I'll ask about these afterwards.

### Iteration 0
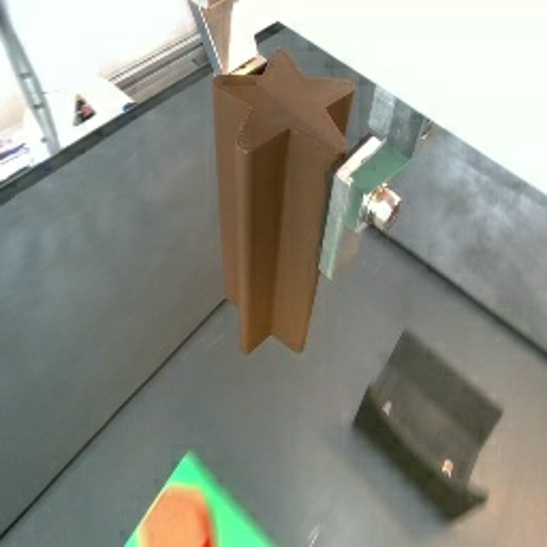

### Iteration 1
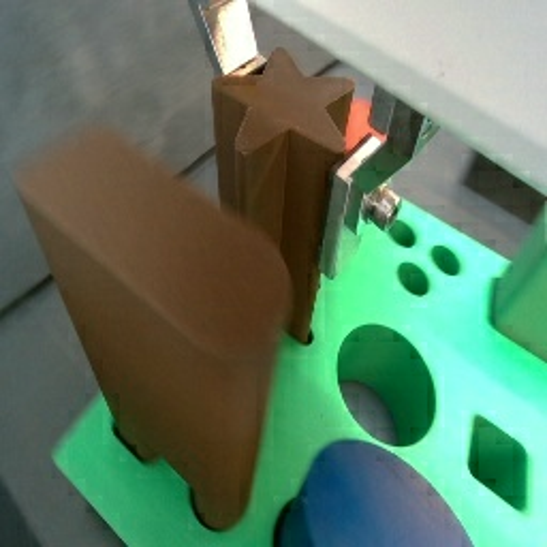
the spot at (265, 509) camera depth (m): 0.136
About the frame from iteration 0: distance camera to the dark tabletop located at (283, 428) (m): 0.393
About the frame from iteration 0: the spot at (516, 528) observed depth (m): 0.342
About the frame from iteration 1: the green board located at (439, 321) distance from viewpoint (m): 0.198
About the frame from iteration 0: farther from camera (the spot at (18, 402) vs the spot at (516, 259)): spot at (516, 259)
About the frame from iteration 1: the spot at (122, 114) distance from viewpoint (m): 0.279
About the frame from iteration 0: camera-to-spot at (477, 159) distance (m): 0.467
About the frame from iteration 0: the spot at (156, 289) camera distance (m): 0.423
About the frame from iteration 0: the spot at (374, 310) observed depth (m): 0.470
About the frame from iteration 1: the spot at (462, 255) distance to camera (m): 0.230
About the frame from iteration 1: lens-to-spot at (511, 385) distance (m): 0.181
